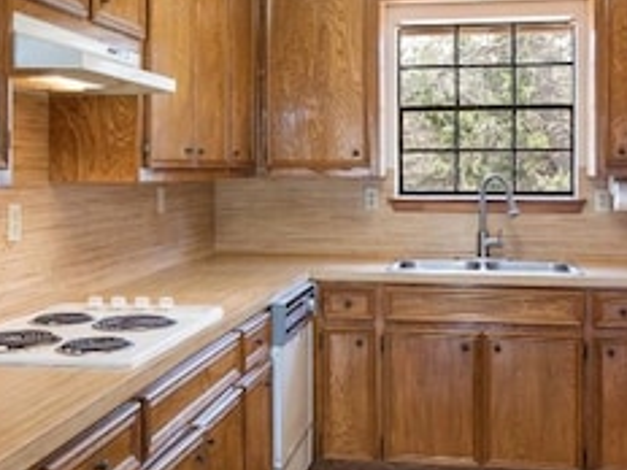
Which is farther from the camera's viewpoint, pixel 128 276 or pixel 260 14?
pixel 260 14

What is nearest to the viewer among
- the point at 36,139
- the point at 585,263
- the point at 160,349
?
the point at 160,349

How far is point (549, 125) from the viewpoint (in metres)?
4.09

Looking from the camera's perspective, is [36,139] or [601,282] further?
[601,282]

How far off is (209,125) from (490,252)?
149cm

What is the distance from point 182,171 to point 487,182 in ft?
5.27

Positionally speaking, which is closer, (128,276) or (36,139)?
(36,139)

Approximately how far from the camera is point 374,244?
424 cm

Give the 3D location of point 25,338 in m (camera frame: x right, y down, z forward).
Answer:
(-0.70, 0.25, 2.14)

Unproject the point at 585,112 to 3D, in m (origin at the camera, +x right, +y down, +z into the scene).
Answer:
(1.24, -0.57, 3.97)

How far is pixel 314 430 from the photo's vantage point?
3.75m

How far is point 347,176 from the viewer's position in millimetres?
4093

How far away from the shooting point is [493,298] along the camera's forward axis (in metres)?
3.57

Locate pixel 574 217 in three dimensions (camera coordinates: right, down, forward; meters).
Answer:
(1.20, -0.09, 4.04)

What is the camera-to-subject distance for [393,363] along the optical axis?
369 cm

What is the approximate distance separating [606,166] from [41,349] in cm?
257

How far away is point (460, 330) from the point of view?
11.9ft

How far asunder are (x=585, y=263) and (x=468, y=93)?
953 millimetres

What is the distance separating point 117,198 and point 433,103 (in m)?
1.66

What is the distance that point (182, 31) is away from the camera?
310 centimetres

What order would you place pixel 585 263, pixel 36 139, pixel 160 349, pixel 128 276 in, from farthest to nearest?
pixel 585 263 > pixel 128 276 > pixel 36 139 > pixel 160 349

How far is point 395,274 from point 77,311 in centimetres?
150

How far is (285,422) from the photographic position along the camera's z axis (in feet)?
10.4
